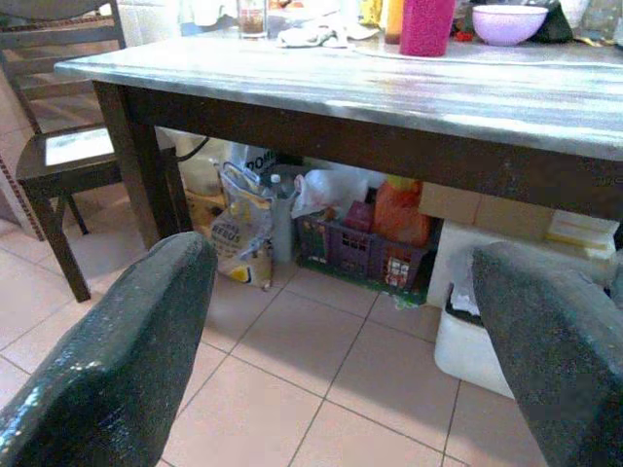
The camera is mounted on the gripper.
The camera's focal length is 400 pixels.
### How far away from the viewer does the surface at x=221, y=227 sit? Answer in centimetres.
117 cm or so.

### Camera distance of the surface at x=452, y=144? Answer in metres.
About 0.46 m.

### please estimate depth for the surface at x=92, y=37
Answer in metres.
The depth is 1.21 m.

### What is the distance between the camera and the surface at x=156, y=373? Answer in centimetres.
Maybe 7 cm.

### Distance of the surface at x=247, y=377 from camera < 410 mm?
No

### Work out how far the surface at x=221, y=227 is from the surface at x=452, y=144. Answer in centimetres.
84 cm or so.

